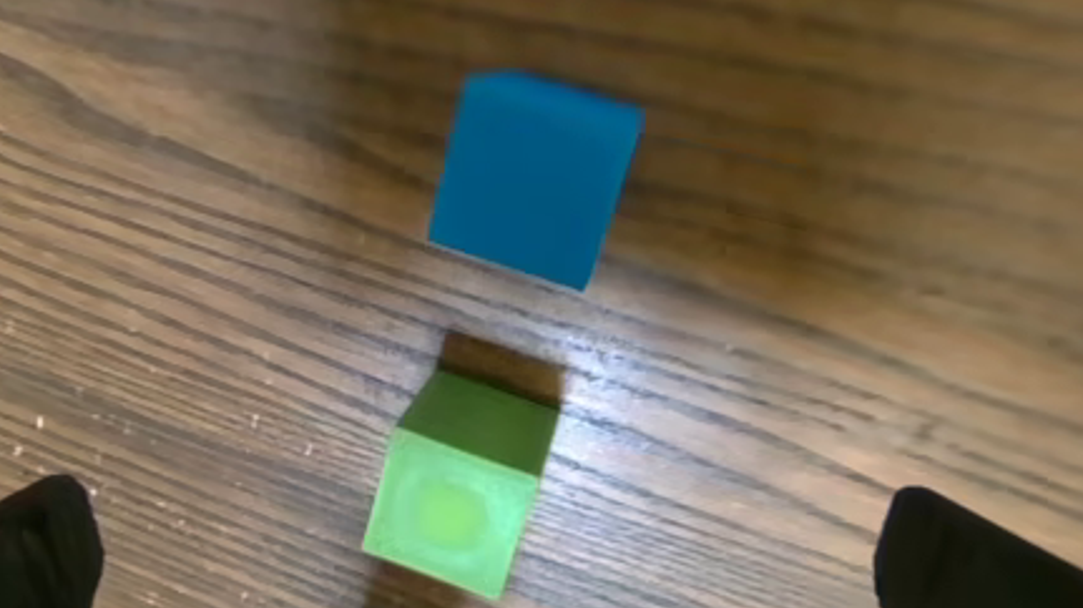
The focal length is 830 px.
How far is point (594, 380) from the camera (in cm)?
15.4
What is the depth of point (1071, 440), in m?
0.14
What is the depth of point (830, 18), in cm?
13.1
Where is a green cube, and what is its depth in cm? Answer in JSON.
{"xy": [471, 443], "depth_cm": 14.0}
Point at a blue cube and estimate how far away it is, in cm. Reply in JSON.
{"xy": [544, 136], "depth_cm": 11.9}
